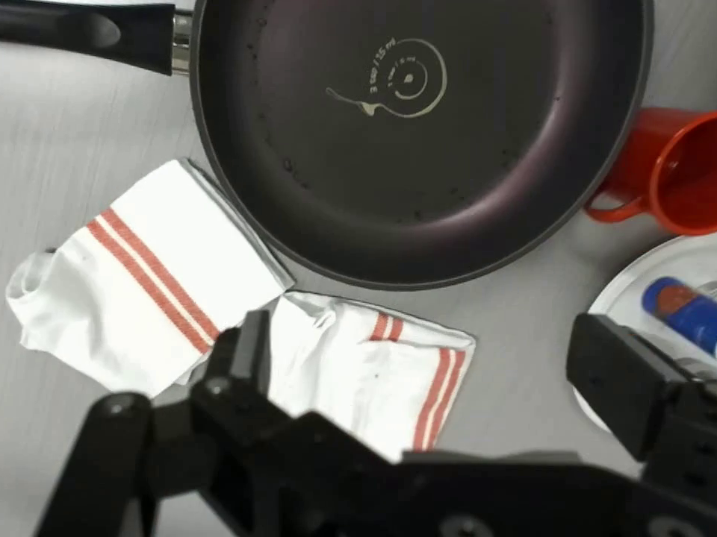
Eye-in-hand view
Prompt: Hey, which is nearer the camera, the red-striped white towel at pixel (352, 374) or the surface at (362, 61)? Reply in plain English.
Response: The surface at (362, 61), I think.

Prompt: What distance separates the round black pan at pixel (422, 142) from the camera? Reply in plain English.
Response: Roughly 44.5 centimeters from the viewpoint.

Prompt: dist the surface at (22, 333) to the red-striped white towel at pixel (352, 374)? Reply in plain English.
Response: Approximately 28.8 centimeters.

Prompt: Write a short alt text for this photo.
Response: A robot gripper hovers over a grey surface with a dark frying pan, striped white cloths, a red mug and a white plate.

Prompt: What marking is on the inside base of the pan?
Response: A pale spiral design with small lettering

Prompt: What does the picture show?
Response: Seen from above, a dark frying pan sits on a grey surface near two white cloths with reddish stripes, a red mug and a white plate holding a blue item, with black gripper parts in the foreground.

